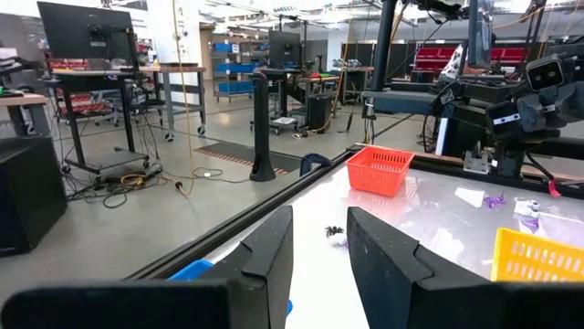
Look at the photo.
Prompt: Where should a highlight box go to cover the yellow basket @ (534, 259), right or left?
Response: right

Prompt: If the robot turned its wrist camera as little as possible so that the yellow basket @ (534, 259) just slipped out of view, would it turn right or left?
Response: left

